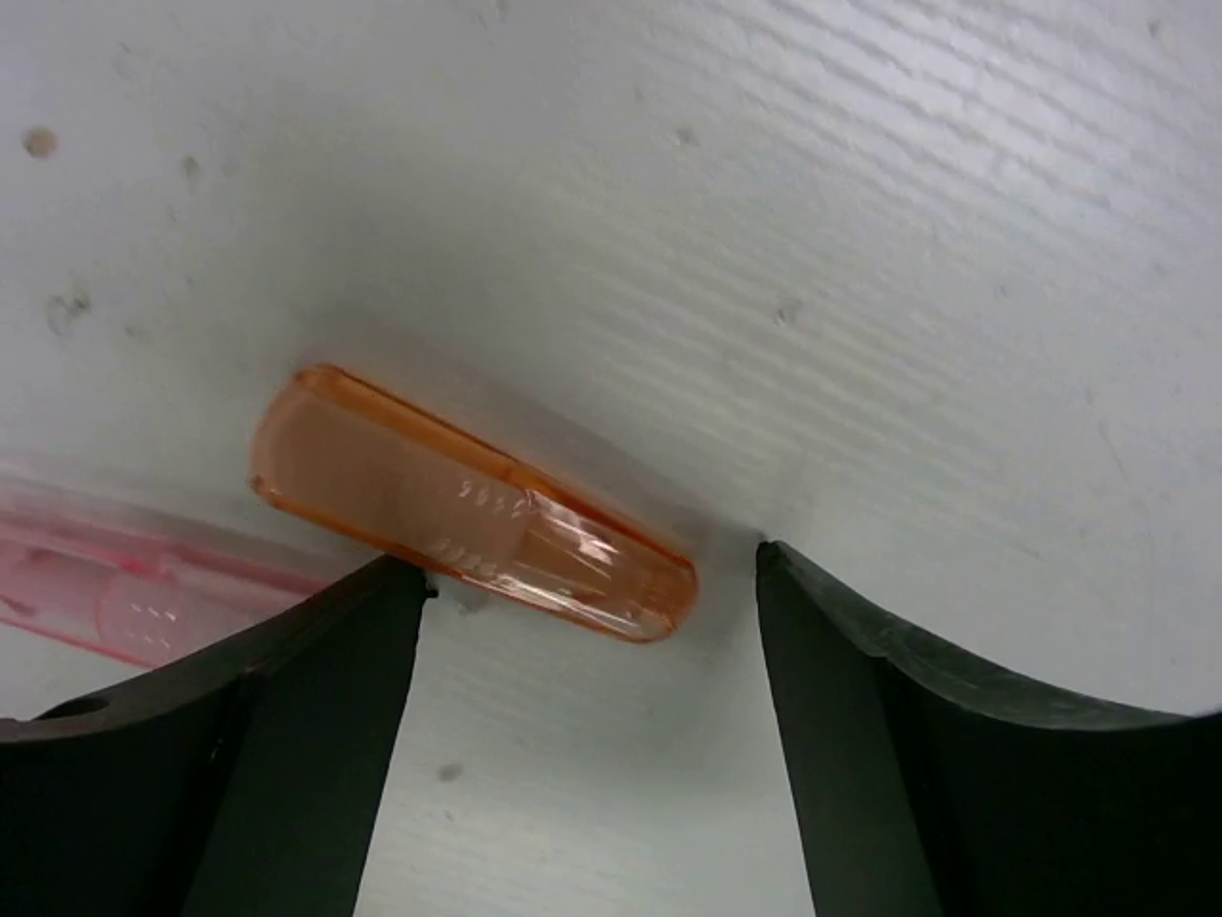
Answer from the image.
Need the orange highlighter's length. Give it in millimeters. -> 87 millimeters
What does the orange highlighter measure across? Give it in millimeters. -> 25 millimeters
